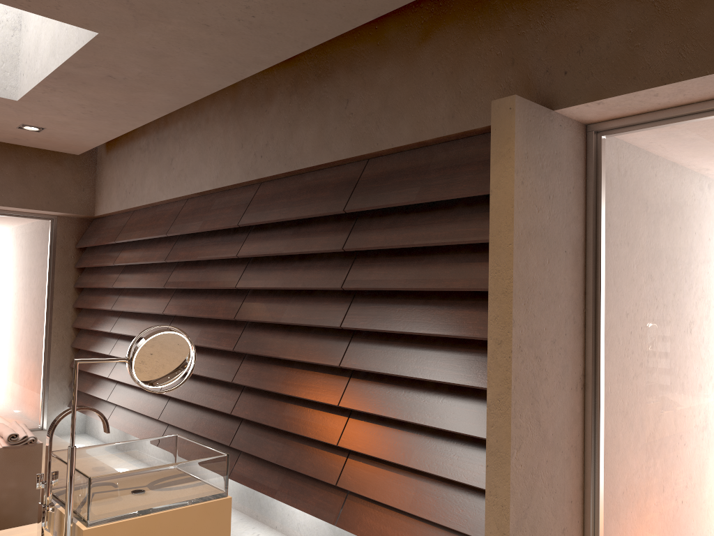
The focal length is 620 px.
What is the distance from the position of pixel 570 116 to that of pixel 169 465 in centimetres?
186

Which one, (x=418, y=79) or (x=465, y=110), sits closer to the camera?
(x=465, y=110)

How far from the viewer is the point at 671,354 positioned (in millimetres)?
2209

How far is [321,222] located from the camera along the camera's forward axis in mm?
3300

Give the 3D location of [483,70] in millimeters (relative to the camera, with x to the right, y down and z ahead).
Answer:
(521, -814, 2548)

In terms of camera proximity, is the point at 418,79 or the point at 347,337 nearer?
the point at 418,79

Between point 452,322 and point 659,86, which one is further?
point 452,322

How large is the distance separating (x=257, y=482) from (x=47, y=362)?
3.26 meters

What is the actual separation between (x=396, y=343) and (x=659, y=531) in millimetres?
1245

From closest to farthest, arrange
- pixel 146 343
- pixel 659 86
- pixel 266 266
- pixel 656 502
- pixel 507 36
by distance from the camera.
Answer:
1. pixel 146 343
2. pixel 659 86
3. pixel 656 502
4. pixel 507 36
5. pixel 266 266

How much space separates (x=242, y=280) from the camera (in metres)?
3.73

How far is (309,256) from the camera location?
3.38 m

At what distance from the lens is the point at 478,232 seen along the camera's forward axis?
2.45 metres

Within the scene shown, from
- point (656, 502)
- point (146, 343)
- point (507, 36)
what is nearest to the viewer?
point (146, 343)

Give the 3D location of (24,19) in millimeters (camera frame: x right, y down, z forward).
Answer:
(-2133, -1593, 3962)

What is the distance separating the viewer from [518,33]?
2.43 metres

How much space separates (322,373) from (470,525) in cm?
111

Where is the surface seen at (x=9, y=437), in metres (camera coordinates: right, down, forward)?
(-1.73, 0.84, 3.08)

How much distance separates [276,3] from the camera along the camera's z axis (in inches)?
101

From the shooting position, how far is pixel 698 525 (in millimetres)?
2115

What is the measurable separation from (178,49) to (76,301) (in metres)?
3.64

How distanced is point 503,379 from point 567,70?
1.15 m

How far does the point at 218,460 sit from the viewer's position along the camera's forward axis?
181 centimetres
